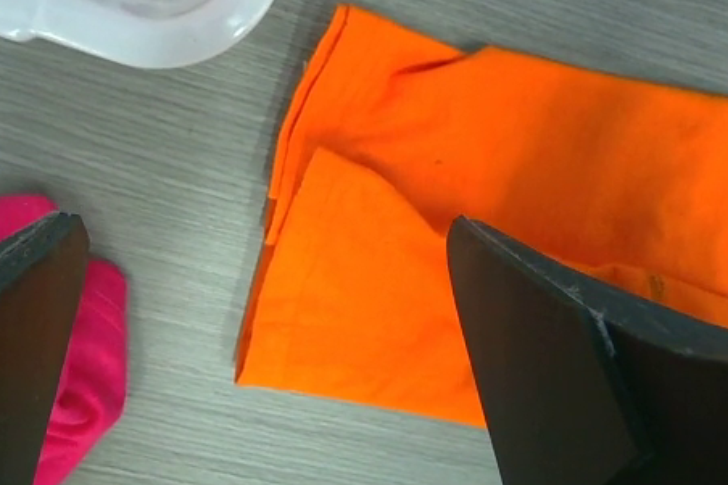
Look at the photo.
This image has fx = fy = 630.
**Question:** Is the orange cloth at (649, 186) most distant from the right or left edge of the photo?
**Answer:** Left.

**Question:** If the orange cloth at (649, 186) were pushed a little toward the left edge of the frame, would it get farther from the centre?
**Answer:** No.

